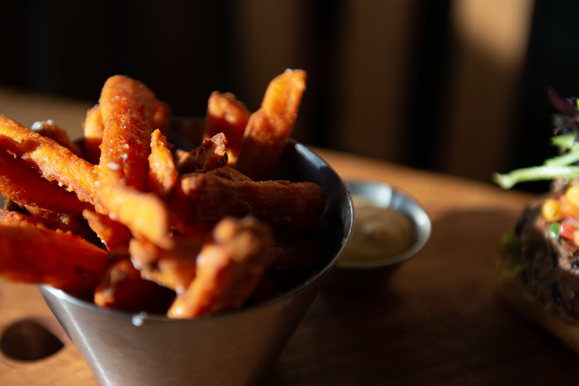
**Need the rim of metal cup located at (237, 312)'s length. Measure in cm. Tell me briefly.**
Probably 7.8 centimeters.

**What's the depth to the hole in wooden board in cm? Tell me briefly.**
Depth: 26.7 centimeters.

**Compute the depth of the dipping sauce located at (378, 233) in camera coordinates. Measure in cm. Tell me briefly.**
Close to 28.3 centimeters.

**Let me know the depth of the stainless steel cup located at (204, 345). Measure in cm. Tell me briefly.**
About 18.3 centimeters.

